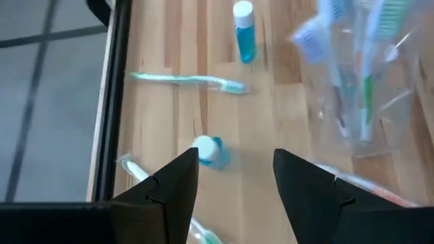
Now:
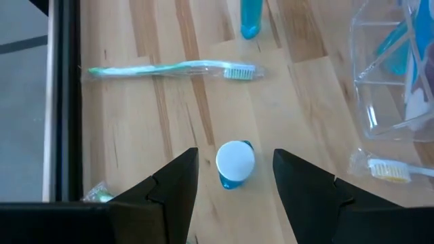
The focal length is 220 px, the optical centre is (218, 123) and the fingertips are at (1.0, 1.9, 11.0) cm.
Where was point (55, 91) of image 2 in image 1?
[107, 88]
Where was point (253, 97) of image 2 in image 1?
[240, 107]
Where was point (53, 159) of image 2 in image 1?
[100, 143]
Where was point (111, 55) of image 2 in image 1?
[146, 64]
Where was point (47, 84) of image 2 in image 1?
[102, 81]
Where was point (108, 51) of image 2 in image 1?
[145, 60]
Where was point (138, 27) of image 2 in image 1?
[168, 45]
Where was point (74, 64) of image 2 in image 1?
[121, 68]
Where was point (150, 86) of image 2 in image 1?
[169, 90]
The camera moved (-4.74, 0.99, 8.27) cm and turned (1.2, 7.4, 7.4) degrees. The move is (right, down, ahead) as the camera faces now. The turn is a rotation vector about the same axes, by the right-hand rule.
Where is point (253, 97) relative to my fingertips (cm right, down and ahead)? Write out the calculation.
Match in image 1: (240, 107)
Lens distortion: small
Corrected for the turn = (240, 107) rotated by (-1.2, -7.4, -7.4) degrees = (210, 111)
Parallax in x = 210 - 253 = -43 px
Pixels from centre = 210 - 218 = -8 px
Depth = (focal length * move right - pixels from centre * move ahead) / parallax = (220 * (-4.74) - (-8) * 8.27) / (-43) = (-1042.8 - (-66.16)) / (-43) = -976.64 / (-43) = 22.7 cm
Right of the camera = (x - centre x) * depth / focal length = (253 - 218) * 22.7 / 220 = 3.6 cm
Down from the camera = (y - centre y) * depth / focal length = (97 - 123) * 22.7 / 220 = -2.7 cm
From the fingertips = (right, down, depth) - fingertips = (3.6, -2.7, 22.7) - (1.0, 1.9, 11.0) = (2.6, -4.6, 11.7) cm
Between the fingers? no
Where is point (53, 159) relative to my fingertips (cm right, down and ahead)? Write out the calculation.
Match in image 1: (100, 143)
Lens distortion: small
Corrected for the turn = (100, 143) rotated by (-1.2, -7.4, -7.4) degrees = (64, 168)
Parallax in x = 64 - 53 = 11 px
Pixels from centre = 64 - 218 = -154 px
Depth = (focal length * move right - pixels from centre * move ahead) / parallax = (220 * (-4.74) - (-154) * 8.27) / 11 = (-1042.8 - (-1273.58)) / 11 = 230.78 / 11 = 21.0 cm
Right of the camera = (x - centre x) * depth / focal length = (53 - 218) * 21.0 / 220 = -15.8 cm
Down from the camera = (y - centre y) * depth / focal length = (159 - 123) * 21.0 / 220 = 3.4 cm
From the fingertips = (right, down, depth) - fingertips = (-15.8, 3.4, 21.0) - (1.0, 1.9, 11.0) = (-16.8, 1.5, 10.0) cm
Between the fingers? no
